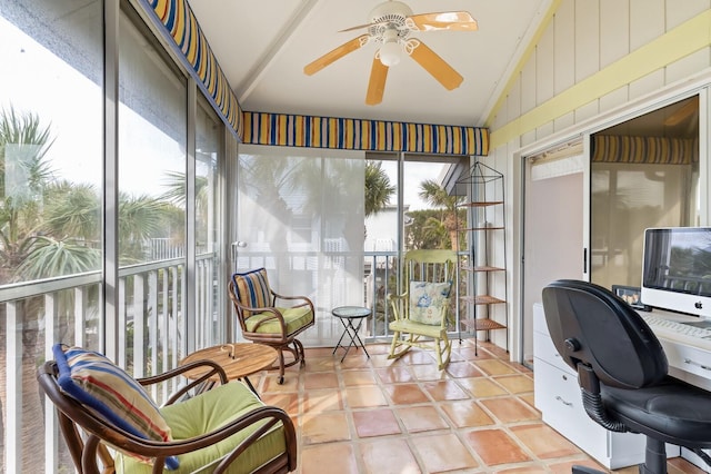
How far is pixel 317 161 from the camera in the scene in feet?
11.5

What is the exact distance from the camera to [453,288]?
408 centimetres

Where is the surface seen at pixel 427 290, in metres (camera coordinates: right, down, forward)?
(0.73, 0.55, 3.33)

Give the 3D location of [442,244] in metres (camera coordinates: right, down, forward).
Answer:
(1.01, 0.08, 3.80)

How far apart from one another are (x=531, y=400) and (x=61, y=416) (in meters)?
2.73

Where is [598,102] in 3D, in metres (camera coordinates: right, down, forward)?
(1.71, -0.95, 2.32)

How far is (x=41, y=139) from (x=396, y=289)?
3227 mm

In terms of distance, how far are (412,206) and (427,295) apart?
1019 mm

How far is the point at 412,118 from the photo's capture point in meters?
3.59

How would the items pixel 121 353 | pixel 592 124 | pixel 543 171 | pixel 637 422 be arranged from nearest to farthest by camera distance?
pixel 637 422 → pixel 121 353 → pixel 592 124 → pixel 543 171

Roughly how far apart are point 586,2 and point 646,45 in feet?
2.25

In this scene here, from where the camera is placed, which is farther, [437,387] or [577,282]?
[437,387]

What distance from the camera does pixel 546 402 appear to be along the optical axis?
2.14m

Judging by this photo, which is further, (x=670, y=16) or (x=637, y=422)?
(x=670, y=16)

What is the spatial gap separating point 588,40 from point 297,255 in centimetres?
303

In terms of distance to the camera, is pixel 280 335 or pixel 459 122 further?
pixel 459 122

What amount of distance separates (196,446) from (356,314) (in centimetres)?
218

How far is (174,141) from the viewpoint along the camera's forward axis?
2086 mm

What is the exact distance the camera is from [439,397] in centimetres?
247

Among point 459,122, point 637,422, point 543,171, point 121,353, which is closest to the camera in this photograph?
point 637,422

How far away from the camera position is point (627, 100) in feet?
6.88

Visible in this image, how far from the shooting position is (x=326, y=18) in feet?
8.15

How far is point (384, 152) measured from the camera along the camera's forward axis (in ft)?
12.1
